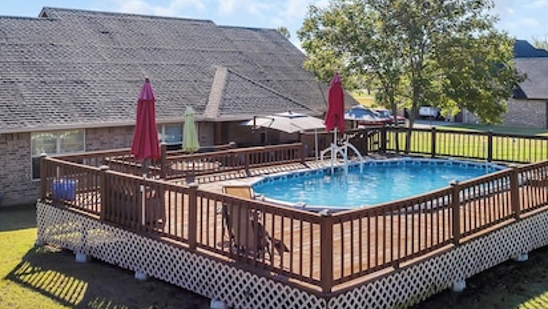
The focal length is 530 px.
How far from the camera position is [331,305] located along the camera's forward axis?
648cm

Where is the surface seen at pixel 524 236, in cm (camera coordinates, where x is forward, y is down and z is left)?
(1001, 153, -471)

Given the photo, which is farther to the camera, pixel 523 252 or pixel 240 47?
pixel 240 47

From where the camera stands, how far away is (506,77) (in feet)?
65.1

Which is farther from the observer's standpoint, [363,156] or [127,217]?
[363,156]

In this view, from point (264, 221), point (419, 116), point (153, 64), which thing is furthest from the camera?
point (419, 116)

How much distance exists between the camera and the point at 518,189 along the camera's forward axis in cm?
963

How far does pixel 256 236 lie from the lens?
7412mm

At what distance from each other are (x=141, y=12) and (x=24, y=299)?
2025 cm

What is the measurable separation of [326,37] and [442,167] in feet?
25.0

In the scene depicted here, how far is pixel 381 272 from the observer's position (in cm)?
721

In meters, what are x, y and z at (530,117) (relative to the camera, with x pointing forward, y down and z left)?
(41.09, -2.85, -19.88)

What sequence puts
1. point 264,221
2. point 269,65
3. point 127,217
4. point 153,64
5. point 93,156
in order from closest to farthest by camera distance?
point 264,221 < point 127,217 < point 93,156 < point 153,64 < point 269,65

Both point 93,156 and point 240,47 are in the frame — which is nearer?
point 93,156

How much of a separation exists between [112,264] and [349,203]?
5.92m

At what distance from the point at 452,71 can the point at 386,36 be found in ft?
9.55

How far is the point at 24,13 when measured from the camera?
73.9 feet

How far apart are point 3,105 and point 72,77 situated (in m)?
3.19

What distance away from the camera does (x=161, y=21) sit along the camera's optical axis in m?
25.9

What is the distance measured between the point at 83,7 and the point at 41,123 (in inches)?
395

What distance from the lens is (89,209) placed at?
1038cm

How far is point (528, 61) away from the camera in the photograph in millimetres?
45044

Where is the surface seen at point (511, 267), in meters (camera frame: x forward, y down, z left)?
(9.69, 2.04, -4.31)
